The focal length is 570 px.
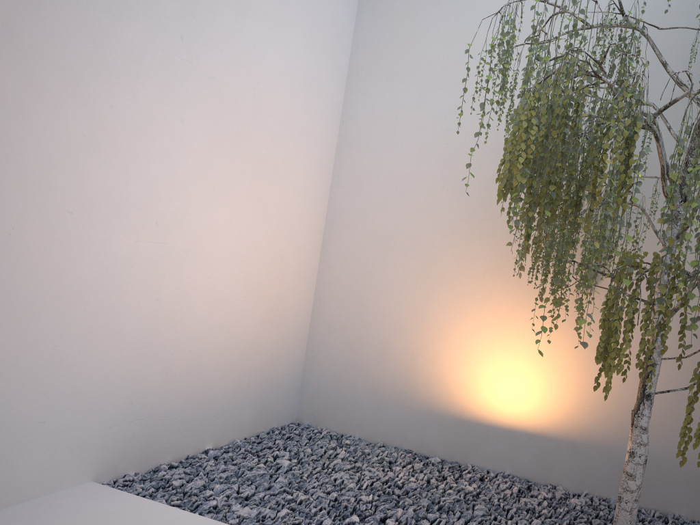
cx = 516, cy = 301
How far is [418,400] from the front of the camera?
381 cm

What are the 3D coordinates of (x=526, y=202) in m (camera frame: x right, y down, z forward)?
(0.05, -0.38, 2.21)

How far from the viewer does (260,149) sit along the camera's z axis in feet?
10.8

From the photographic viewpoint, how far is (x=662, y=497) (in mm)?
3383

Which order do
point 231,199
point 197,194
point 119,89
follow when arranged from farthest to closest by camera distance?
point 231,199
point 197,194
point 119,89

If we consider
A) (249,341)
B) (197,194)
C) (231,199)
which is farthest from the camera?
(249,341)

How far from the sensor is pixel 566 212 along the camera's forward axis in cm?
214

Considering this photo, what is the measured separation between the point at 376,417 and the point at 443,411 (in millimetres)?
492

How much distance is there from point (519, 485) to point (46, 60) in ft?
9.89

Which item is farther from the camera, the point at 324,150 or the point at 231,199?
the point at 324,150

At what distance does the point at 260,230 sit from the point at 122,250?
2.88 feet

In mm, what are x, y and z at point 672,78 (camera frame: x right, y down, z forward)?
(769, -1093, 2816)

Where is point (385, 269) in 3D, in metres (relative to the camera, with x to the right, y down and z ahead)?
(-0.86, -0.21, 3.88)

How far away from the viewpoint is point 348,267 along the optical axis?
13.0 feet

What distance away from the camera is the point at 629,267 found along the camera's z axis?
7.21 ft

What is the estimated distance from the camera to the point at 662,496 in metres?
3.38

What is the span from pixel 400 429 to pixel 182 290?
160cm

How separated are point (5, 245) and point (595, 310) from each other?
277cm

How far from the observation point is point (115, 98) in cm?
245

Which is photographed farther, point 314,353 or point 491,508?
point 314,353

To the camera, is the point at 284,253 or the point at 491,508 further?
the point at 284,253

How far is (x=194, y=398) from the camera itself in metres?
3.15

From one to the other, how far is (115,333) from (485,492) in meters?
2.04
